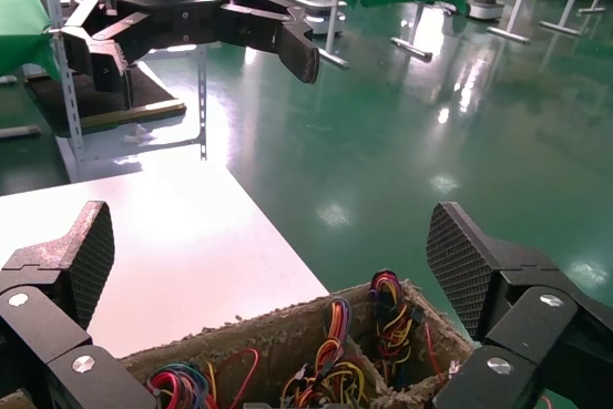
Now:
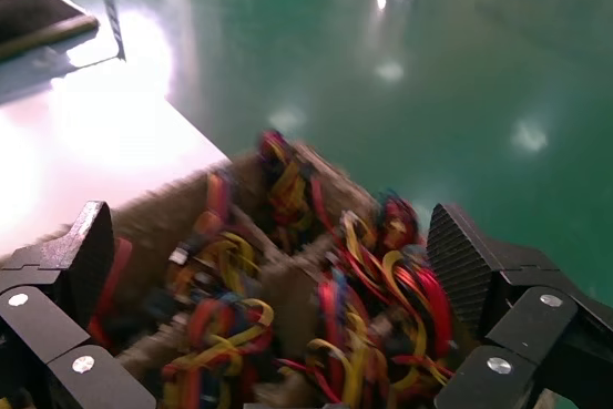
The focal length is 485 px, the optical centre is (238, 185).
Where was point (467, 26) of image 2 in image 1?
[531, 155]
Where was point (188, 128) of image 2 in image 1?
[272, 229]
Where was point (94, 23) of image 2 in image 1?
[183, 109]
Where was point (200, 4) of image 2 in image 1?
[272, 98]
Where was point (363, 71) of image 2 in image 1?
[419, 182]
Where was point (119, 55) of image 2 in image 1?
[200, 141]
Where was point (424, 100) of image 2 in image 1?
[482, 223]
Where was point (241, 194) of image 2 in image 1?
[349, 322]
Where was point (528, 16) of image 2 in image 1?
[594, 154]
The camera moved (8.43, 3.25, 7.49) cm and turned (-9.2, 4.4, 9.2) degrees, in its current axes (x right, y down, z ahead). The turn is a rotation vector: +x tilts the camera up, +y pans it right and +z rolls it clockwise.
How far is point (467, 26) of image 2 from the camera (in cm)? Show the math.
In image 1: (531, 155)
Lens distortion: small
Corrected for the turn = (531, 155) rotated by (9.2, -4.4, -9.2) degrees = (476, 35)
Parallax in x = 476 - 467 = 9 px, too small to triangulate
Depth ≈ 258.1 cm
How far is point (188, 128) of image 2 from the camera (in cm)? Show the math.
In image 1: (272, 229)
Lens distortion: small
Corrected for the turn = (272, 229) rotated by (9.2, -4.4, -9.2) degrees = (235, 148)
Parallax in x = 235 - 188 = 47 px
Pixels from centre = 235 - 238 = -3 px
Depth = (focal length * move right - pixels from centre * move ahead) / parallax = (485 * 8.43 - (-3) * 7.49) / 47 = (4088.55 - (-22.47)) / 47 = 4111.02 / 47 = 87.5 cm
